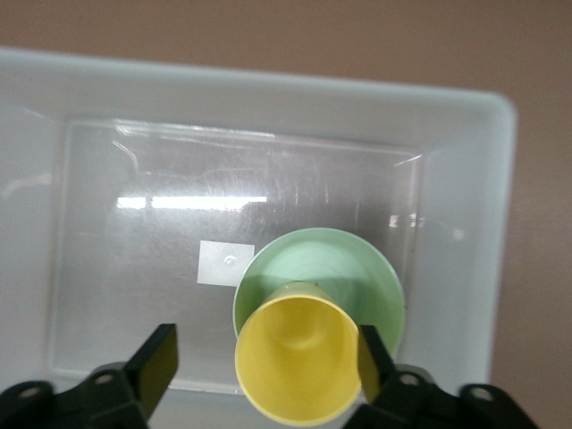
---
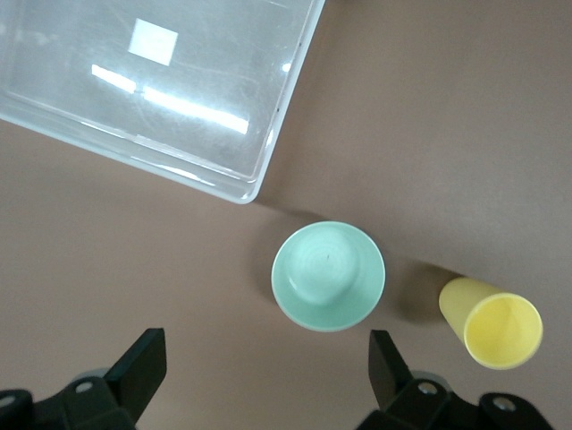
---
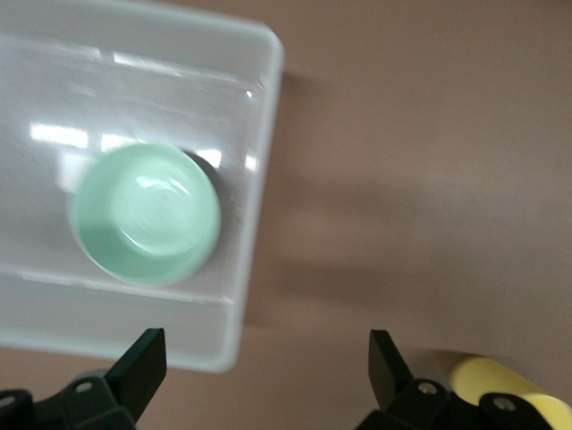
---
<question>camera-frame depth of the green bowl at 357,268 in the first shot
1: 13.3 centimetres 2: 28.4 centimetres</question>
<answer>2</answer>
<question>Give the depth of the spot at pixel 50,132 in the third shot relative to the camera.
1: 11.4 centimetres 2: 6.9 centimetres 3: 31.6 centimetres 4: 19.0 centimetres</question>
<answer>3</answer>
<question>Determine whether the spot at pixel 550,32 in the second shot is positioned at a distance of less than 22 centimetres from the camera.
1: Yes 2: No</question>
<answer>2</answer>
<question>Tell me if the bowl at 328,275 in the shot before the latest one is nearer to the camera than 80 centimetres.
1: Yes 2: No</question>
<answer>1</answer>
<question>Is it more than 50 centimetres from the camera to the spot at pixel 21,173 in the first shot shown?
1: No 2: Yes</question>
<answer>1</answer>
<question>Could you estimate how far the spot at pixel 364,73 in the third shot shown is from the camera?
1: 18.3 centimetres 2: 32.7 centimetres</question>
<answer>2</answer>
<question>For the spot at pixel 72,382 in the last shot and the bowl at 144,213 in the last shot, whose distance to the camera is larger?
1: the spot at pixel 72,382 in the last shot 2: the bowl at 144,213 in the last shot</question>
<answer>2</answer>
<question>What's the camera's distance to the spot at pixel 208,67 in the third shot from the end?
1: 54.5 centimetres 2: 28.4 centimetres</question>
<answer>2</answer>
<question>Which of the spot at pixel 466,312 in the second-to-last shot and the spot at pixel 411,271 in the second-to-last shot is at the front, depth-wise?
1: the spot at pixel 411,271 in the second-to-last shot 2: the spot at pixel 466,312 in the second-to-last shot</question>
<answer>2</answer>
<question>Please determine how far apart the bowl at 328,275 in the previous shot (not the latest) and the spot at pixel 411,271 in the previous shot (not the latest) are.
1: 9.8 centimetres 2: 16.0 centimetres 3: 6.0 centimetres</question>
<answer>1</answer>
